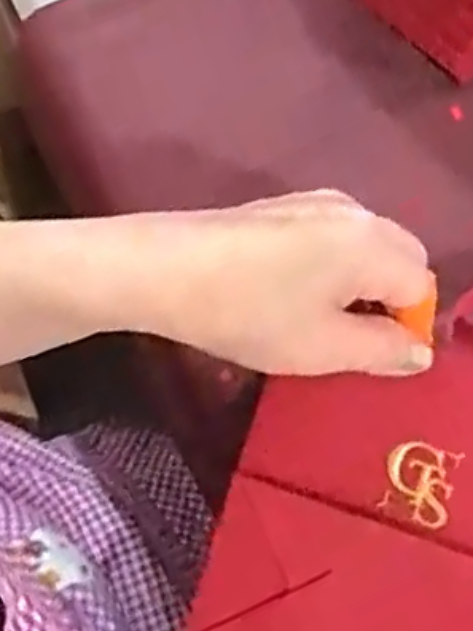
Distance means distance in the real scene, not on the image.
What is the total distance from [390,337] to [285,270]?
5.7cm

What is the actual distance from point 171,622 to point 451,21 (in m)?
0.371

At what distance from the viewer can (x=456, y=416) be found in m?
0.359

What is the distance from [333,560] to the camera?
357 millimetres

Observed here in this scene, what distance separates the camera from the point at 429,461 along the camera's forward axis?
359 mm

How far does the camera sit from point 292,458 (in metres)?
0.365

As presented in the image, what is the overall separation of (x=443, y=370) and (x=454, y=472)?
0.040 meters

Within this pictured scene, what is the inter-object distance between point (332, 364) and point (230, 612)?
0.356ft

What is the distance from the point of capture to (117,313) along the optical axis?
0.319 m

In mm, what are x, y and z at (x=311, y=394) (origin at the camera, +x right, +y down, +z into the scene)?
(30, 31, 367)

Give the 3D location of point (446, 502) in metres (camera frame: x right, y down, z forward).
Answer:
(0.082, 0.072, 0.356)

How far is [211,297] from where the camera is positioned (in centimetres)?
30.9

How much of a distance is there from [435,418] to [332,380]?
0.142ft

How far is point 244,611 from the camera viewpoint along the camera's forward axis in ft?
1.188

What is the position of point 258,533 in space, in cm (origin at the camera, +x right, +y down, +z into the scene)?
(0.9, 8.5, 36.3)

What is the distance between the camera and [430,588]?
1.153 ft

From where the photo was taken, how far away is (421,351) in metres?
0.351
